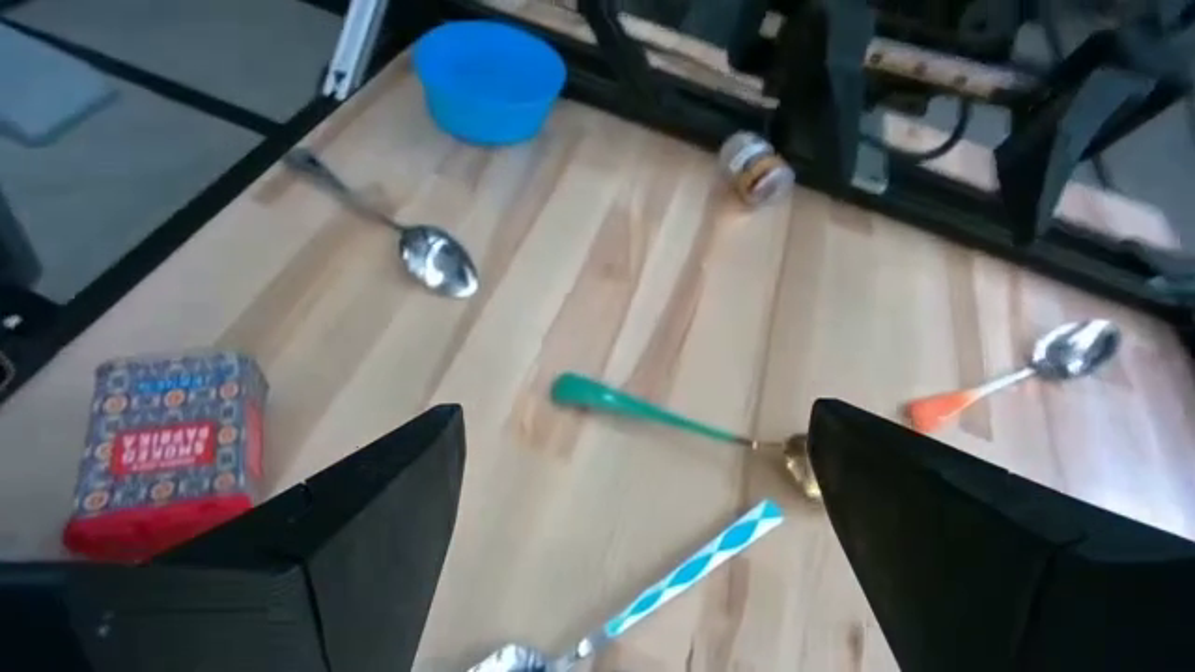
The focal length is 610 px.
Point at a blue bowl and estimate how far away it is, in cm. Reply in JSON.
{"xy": [488, 66], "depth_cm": 51.1}
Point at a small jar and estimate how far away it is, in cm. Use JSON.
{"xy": [760, 176], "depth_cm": 48.4}
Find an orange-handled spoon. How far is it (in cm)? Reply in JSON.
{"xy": [1076, 346], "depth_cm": 44.9}
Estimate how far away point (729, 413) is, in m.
0.384
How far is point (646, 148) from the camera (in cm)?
53.0
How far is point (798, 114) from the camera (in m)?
0.274
